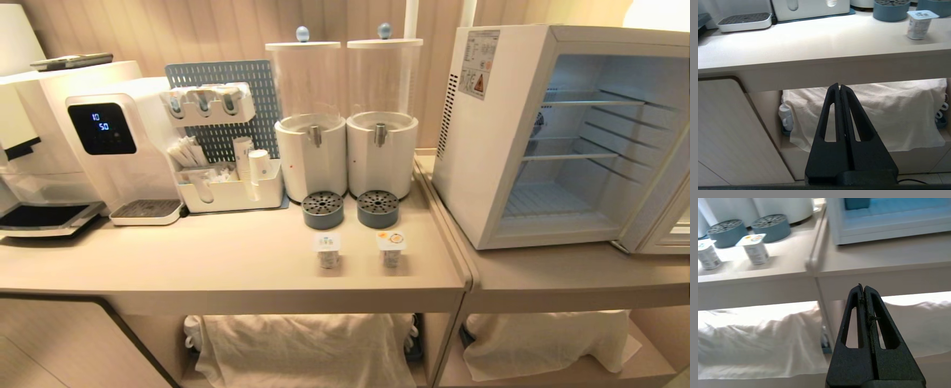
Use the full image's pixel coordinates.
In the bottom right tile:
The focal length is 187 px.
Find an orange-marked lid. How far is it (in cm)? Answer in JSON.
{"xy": [754, 239], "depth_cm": 48.4}
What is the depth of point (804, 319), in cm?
75.7
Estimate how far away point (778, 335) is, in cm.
78.2
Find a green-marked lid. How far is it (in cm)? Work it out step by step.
Pixel: (705, 255)
Endpoints: (701, 240), (709, 269)
Span in the image = sqrt((709 - 701)^2 + (269 - 240)^2) = 30 px
Physical span: about 7.9 cm
Distance = focal length * physical span / span in the image = 187 * 7.9 / 30 = 49.2 cm
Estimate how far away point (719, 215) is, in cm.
65.5
